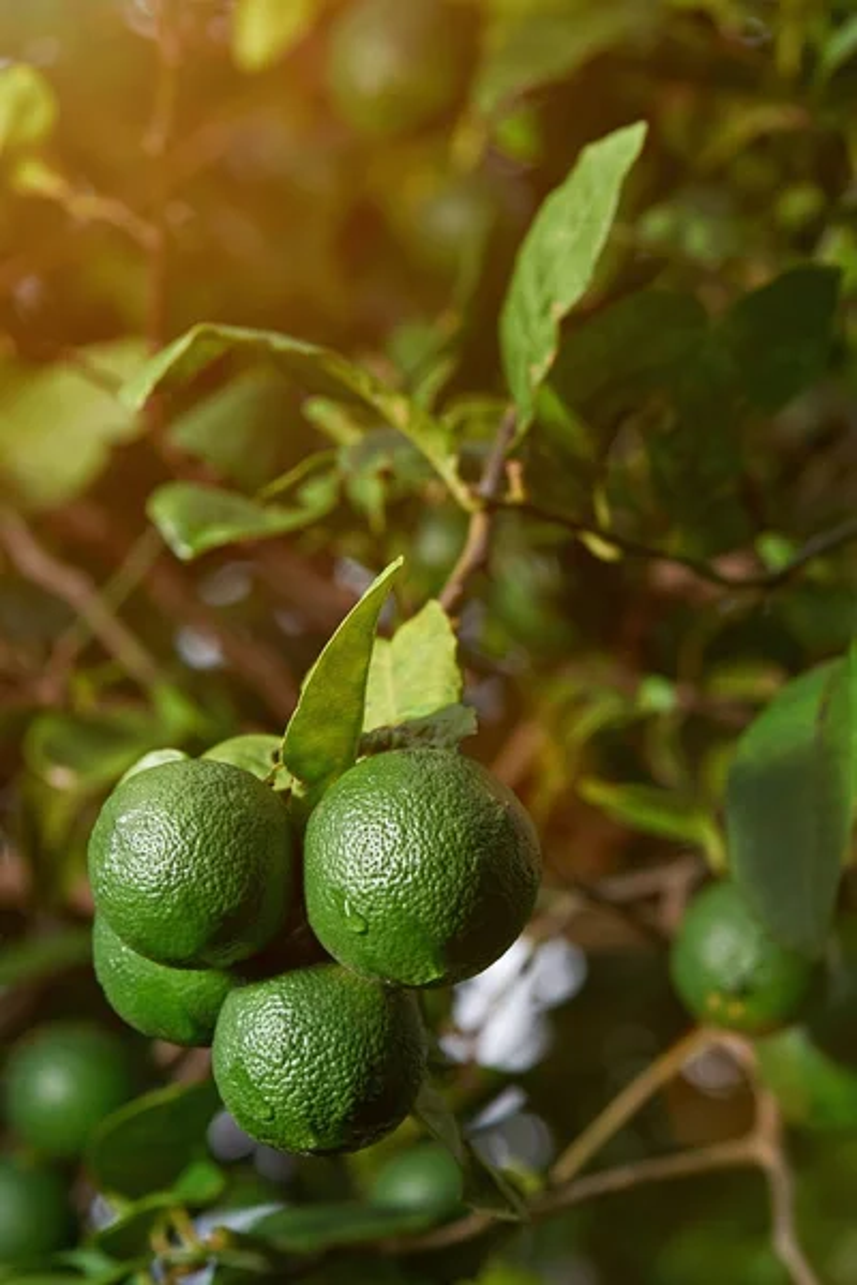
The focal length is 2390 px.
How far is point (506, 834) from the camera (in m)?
0.480
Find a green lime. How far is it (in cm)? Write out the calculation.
Position in the image: (418, 868)
Endpoints: (335, 958), (500, 782)
Span in the image = √((500 − 335)² + (958 − 782)²) = 241 px
Real span ≈ 4.8 cm
Distance from the camera = focal length × real span / span in the image = 2390 × 4.8 / 241 = 47.6 cm
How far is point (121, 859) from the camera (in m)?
0.484
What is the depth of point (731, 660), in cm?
73.8
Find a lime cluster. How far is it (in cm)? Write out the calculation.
Position in the image: (365, 913)
Endpoints: (99, 973), (536, 879)
Span in the image = √((536 − 99)² + (973 − 879)²) = 447 px
Real span ≈ 9.0 cm
Distance from the camera = focal length × real span / span in the image = 2390 × 9.0 / 447 = 48.1 cm
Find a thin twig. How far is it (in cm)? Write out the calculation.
Position in the image: (596, 1189)
Endpoints: (382, 1249), (755, 1146)
Span in the image = √((755 − 382)² + (1249 − 1146)²) = 387 px
Real span ≈ 10.9 cm
Distance from the camera = focal length × real span / span in the image = 2390 × 10.9 / 387 = 67.3 cm
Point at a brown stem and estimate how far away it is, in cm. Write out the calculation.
Position in the image: (480, 517)
Endpoints: (450, 611), (513, 410)
Span in the image = √((513 − 450)² + (611 − 410)²) = 211 px
Real span ≈ 4.9 cm
Distance from the camera = focal length × real span / span in the image = 2390 × 4.9 / 211 = 55.5 cm
